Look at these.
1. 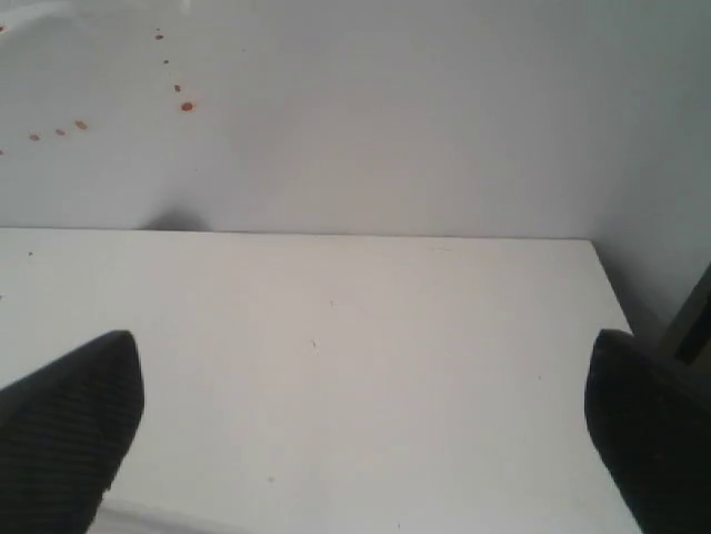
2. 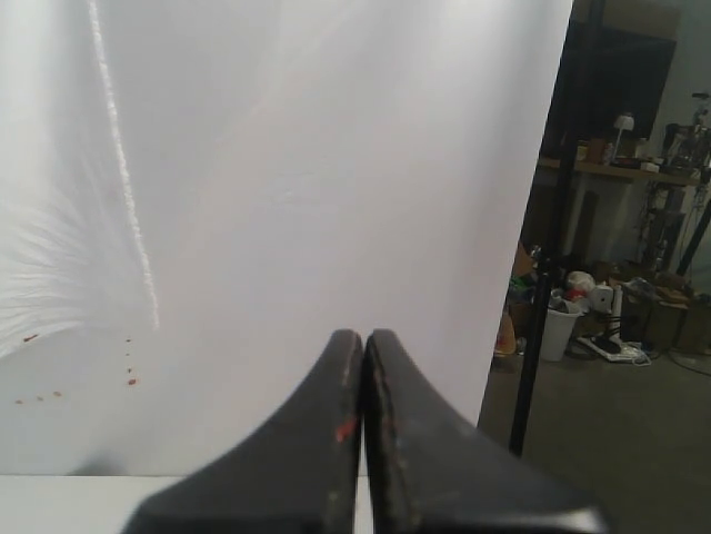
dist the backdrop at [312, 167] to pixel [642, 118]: 359.2 centimetres.
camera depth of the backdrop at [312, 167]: 60.9 centimetres.
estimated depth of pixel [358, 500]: 73.7 centimetres.
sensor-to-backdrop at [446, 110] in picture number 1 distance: 42.7 centimetres.
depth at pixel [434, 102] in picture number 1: 42.2 centimetres.
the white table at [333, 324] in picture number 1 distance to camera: 46.4 centimetres.
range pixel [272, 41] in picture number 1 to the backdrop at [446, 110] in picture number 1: 14.0 centimetres.
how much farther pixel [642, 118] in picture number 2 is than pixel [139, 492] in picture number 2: 287.6 centimetres.
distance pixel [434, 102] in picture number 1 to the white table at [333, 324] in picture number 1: 19.8 centimetres.
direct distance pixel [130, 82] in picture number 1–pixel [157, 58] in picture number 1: 3.2 centimetres.
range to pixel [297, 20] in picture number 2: 55.9 centimetres.
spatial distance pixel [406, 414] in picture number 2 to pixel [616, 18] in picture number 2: 390.2 centimetres.
